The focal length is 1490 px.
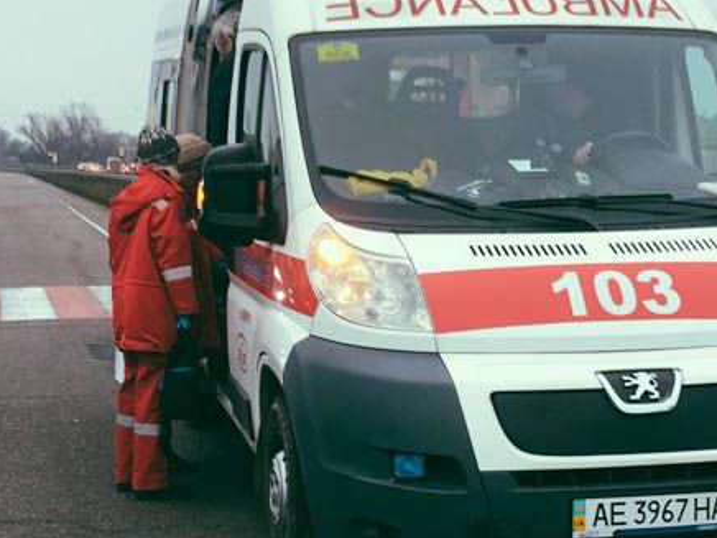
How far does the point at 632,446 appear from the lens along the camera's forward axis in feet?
15.0

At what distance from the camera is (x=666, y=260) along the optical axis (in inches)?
192

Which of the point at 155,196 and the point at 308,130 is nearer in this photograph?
the point at 308,130

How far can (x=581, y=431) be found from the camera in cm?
456

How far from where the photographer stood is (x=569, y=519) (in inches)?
180

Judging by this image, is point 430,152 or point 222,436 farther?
point 222,436

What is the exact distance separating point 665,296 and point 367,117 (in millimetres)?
1411

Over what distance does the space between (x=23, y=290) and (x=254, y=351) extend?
12209 millimetres

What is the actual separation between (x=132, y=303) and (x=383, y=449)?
7.57 ft

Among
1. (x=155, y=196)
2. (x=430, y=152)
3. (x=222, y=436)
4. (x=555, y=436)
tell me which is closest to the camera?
(x=555, y=436)

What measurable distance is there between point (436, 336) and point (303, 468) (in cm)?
65

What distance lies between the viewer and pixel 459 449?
4.57 meters

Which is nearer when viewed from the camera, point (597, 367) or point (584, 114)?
point (597, 367)

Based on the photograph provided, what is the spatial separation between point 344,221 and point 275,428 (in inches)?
32.7

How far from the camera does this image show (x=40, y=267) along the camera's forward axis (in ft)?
69.3

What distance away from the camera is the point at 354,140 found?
18.0 feet

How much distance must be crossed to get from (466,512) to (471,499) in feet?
0.14

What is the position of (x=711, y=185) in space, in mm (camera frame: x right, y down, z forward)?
(1291, -308, 5446)

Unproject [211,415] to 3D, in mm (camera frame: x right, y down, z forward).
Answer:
(-853, 846, 8661)

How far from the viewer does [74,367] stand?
36.8 feet

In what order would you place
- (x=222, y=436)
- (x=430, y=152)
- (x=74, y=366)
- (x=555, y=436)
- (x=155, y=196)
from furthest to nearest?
(x=74, y=366)
(x=222, y=436)
(x=155, y=196)
(x=430, y=152)
(x=555, y=436)

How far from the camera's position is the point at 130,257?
6.68 m

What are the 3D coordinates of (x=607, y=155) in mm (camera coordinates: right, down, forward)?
(929, -424, 5544)
